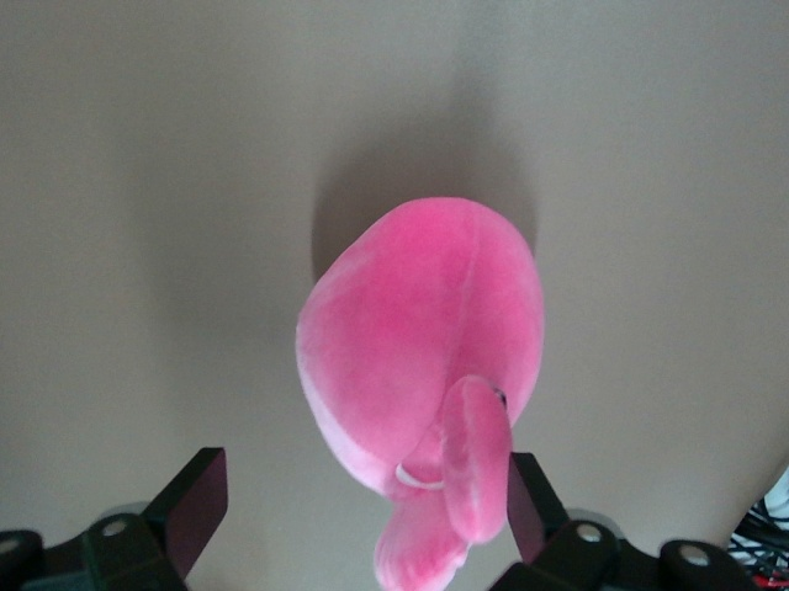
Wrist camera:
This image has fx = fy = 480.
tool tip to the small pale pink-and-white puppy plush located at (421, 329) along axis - 6.1 cm
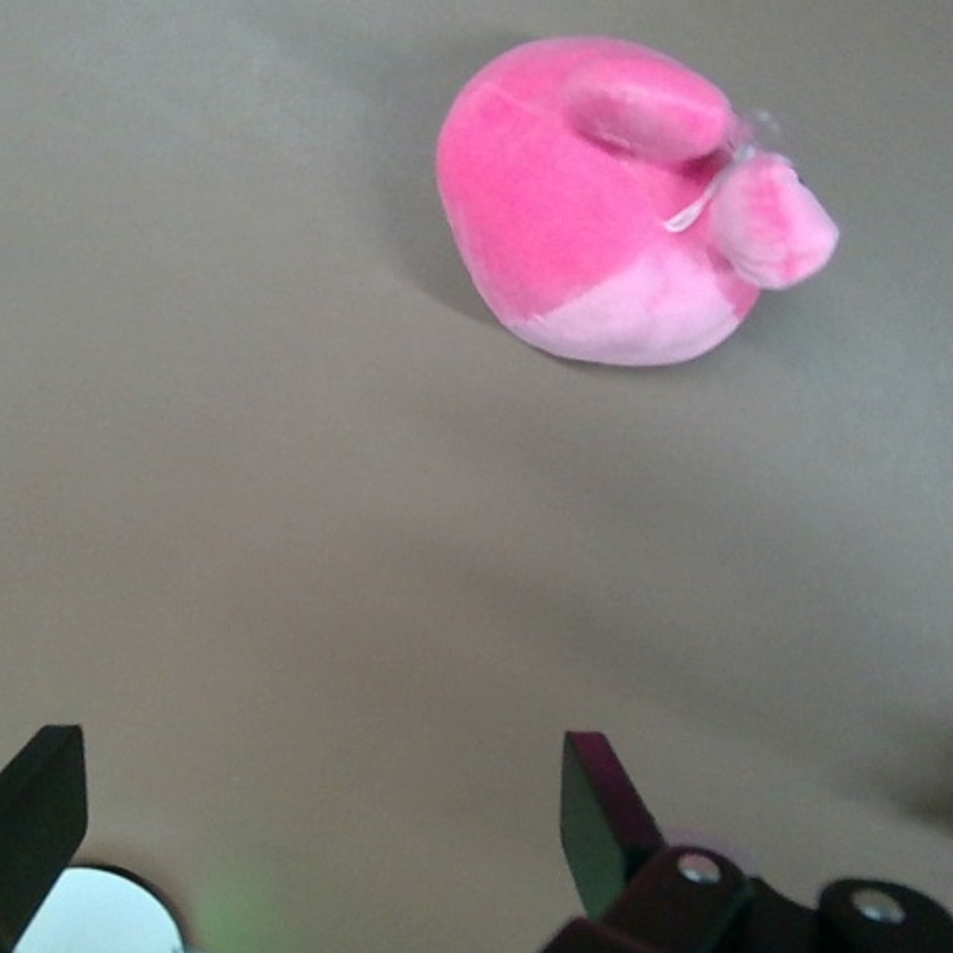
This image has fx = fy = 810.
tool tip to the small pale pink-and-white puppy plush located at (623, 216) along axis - 19.3 cm
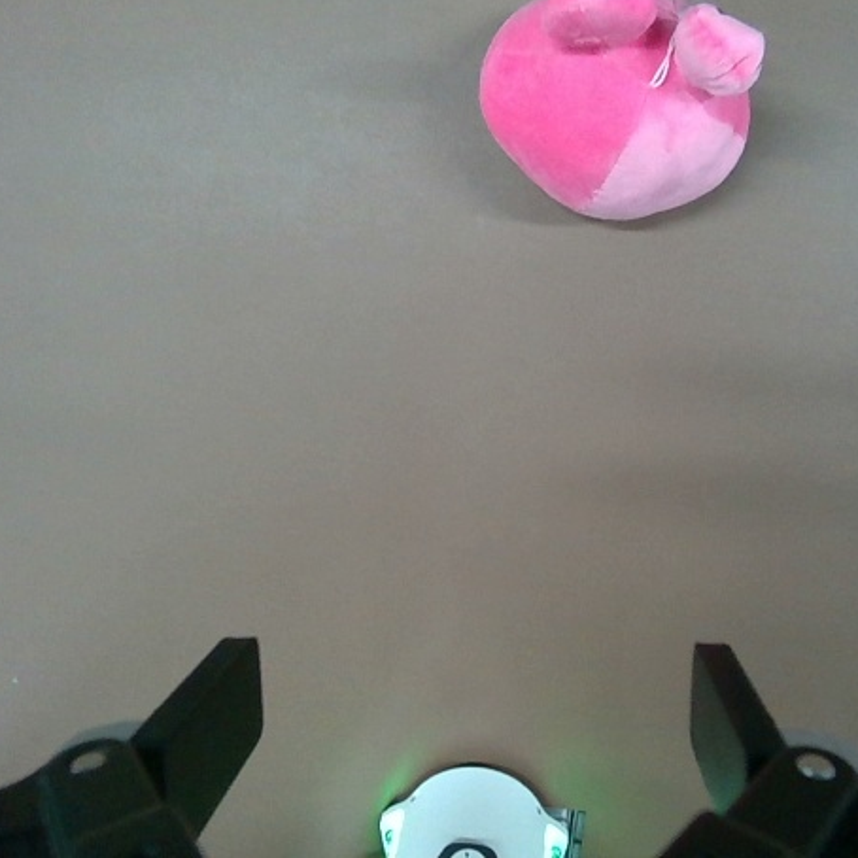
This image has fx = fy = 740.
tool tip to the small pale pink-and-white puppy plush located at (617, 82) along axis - 28.4 cm
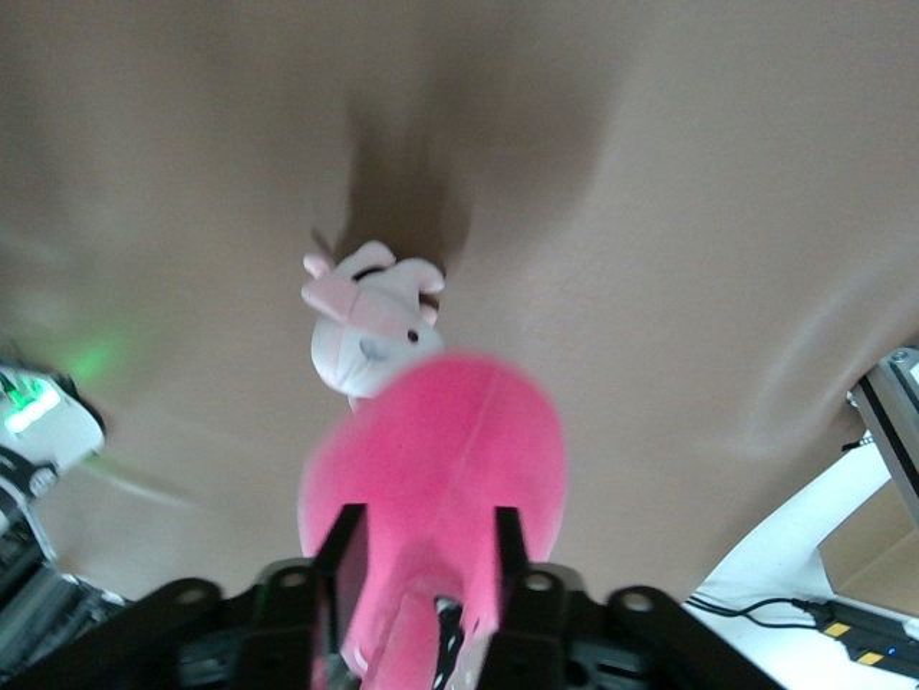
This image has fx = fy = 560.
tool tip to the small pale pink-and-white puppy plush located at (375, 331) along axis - 31.4 cm
